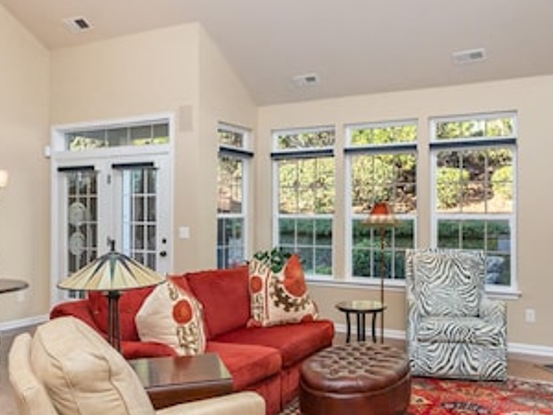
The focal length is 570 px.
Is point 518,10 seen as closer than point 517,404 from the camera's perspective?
No

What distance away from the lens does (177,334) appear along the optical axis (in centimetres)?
338

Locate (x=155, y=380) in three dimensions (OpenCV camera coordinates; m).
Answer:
(-0.56, 0.81, 2.65)

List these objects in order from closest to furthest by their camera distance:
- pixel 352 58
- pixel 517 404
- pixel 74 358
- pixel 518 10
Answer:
pixel 74 358
pixel 517 404
pixel 518 10
pixel 352 58

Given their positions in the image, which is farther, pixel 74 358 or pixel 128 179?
pixel 128 179

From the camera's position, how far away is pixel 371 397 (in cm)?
310

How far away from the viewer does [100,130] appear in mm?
6693

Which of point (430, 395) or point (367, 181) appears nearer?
point (430, 395)

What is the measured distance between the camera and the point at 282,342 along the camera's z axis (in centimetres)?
395

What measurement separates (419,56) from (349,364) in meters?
3.38

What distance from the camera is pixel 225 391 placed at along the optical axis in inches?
106

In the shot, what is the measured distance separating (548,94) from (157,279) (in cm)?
442

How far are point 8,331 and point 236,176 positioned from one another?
10.2ft

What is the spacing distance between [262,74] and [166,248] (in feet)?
7.09

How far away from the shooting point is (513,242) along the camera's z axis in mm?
5655

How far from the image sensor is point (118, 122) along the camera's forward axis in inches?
250

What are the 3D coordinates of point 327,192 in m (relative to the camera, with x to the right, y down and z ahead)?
(0.58, -0.17, 6.56)

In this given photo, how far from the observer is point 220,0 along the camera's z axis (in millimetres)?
5415

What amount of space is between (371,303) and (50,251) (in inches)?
160

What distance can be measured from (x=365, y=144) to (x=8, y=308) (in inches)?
176

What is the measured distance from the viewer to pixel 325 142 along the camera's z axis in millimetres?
6581

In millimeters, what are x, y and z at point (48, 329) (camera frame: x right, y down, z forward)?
(-729, 389, 1813)

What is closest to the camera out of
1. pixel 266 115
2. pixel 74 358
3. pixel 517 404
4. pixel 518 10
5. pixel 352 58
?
pixel 74 358
